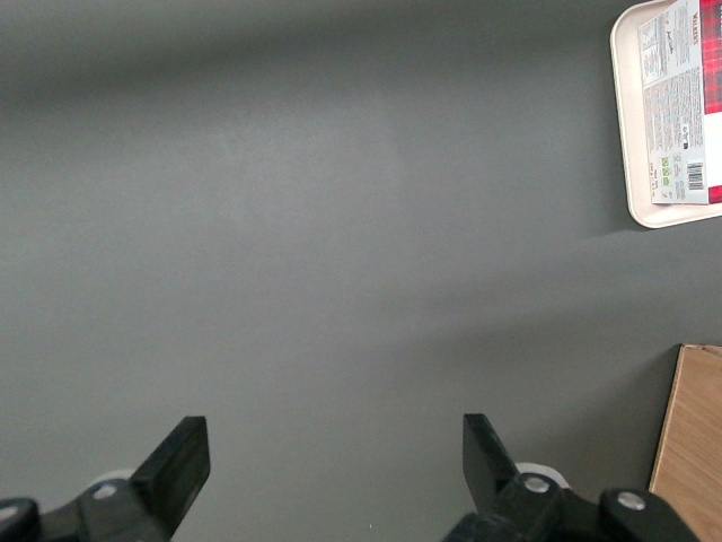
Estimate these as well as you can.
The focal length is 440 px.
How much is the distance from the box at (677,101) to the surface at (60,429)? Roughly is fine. 856 millimetres.
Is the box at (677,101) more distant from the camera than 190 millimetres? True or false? True.
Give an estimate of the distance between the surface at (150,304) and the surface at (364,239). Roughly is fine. 295 millimetres.
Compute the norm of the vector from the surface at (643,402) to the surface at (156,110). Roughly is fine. 726 millimetres.
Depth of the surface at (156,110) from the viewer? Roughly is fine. 533 millimetres.
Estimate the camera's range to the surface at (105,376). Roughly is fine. 592 millimetres.
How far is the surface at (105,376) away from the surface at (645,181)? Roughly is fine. 733 millimetres.
